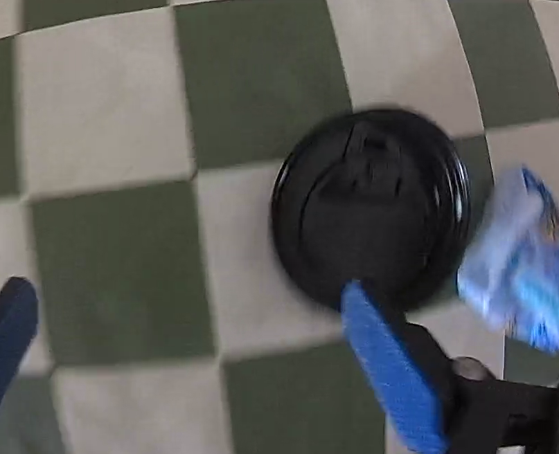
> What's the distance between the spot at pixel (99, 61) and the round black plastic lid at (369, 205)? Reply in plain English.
I'd say 12.8 cm.
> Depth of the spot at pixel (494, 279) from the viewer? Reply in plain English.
The camera is 16.7 cm from the spot at pixel (494, 279).
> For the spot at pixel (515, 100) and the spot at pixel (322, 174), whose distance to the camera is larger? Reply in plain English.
the spot at pixel (515, 100)
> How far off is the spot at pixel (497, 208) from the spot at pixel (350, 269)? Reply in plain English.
They're about 7.0 cm apart.
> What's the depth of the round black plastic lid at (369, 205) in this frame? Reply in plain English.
It's about 17.3 cm away.
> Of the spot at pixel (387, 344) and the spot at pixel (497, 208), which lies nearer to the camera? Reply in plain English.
the spot at pixel (387, 344)
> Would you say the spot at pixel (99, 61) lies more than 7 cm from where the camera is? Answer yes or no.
yes
